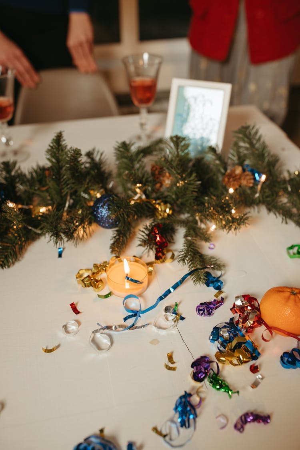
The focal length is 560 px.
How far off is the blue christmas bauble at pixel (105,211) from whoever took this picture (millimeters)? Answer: 942 mm
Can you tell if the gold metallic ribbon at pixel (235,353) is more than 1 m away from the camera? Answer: no
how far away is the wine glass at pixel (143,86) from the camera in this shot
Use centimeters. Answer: 118.8 cm
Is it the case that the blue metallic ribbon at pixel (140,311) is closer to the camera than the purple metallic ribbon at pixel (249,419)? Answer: no
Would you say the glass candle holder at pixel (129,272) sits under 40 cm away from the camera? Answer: no
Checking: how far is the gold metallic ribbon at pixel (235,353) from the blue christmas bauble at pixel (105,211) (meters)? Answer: 0.326 m
